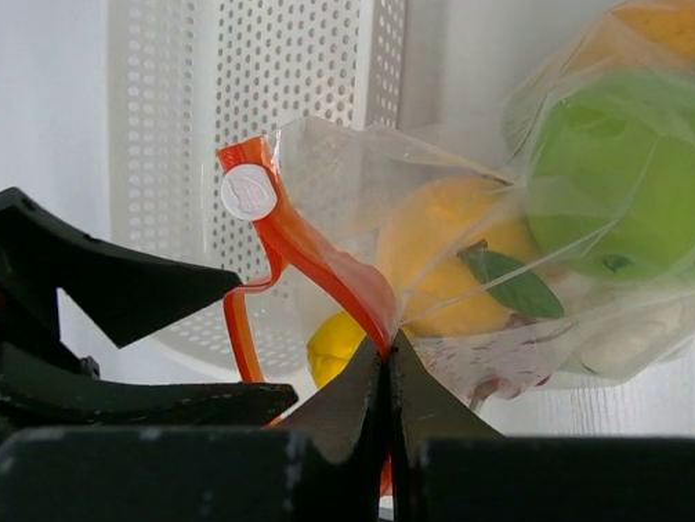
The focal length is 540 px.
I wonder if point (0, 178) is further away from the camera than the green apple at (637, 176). Yes
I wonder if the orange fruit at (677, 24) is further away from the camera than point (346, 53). No
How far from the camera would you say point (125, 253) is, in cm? 29.5 centimeters
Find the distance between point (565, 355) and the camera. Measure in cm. 32.4 centimeters
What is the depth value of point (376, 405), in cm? 9.0 centimeters
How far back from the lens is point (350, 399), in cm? 9.3 centimeters
